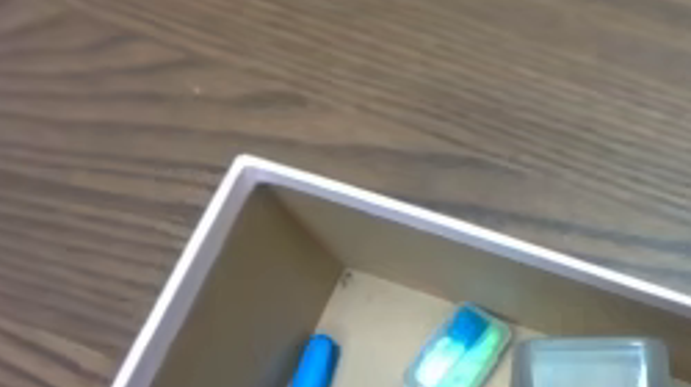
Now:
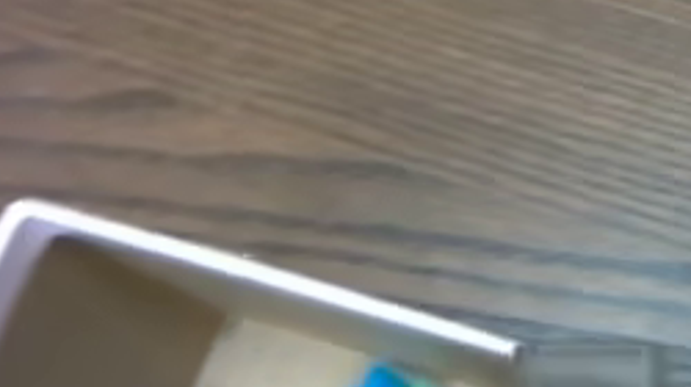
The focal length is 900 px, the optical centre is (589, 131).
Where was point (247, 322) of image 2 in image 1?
[358, 274]
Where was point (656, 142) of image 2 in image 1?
[687, 148]
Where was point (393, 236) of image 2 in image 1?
[477, 213]
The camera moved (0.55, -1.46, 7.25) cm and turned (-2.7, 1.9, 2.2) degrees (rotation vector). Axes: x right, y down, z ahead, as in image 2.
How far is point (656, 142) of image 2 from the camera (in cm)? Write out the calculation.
Match in image 1: (687, 148)
Lens distortion: small
Corrected for the turn = (687, 148) rotated by (2.7, -1.9, -2.2) degrees = (657, 102)
Shift in y = 102 - 142 = -40 px
Pixels from centre = 102 - 131 = -29 px
Depth = (focal length * move down - pixels from centre * move ahead) / shift = (900 * (-1.46) - (-29) * 7.25) / (-40) = (-1314 - (-210.25)) / (-40) = -1103.75 / (-40) = 27.6 cm
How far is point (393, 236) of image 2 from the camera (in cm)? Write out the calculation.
Match in image 1: (477, 213)
Lens distortion: small
Corrected for the turn = (477, 213) rotated by (2.7, -1.9, -2.2) degrees = (449, 175)
Shift in y = 175 - 236 = -61 px
Pixels from centre = 175 - 131 = 44 px
Depth = (focal length * move down - pixels from centre * move ahead) / shift = (900 * (-1.46) - 44 * 7.25) / (-61) = (-1314 - 319) / (-61) = -1633 / (-61) = 26.8 cm
